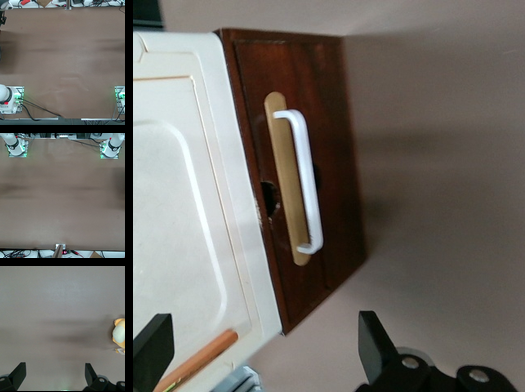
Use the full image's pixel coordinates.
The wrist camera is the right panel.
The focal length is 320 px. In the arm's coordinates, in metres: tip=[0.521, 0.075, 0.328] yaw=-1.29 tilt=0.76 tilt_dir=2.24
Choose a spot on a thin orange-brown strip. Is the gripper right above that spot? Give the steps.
Thin orange-brown strip: pixel (199, 359)
Going straight down, the gripper lands at: (451, 156)
Gap right in the image ≈ -0.106 m
Gap up in the image ≈ -0.142 m
Image right, in the arm's axes = (cos(yaw), sin(yaw)) = (cos(-1.29), sin(-1.29)) = (0.277, -0.961)
Image up, in the arm's axes = (-sin(yaw), cos(yaw)) = (0.961, 0.277)
Move = gap right × image right + gap up × image up = -0.106 × (0.277, -0.961) + (-0.142) × (0.961, 0.277) = (-0.166, 0.063) m
Target = tip + move = (0.521, 0.075) + (-0.166, 0.063) = (0.355, 0.138) m
Distance to move = √((-0.166)² + 0.063²) = 0.178 m
Lined up (within 0.02 m)? 0.178 ≥ 0.02, so no
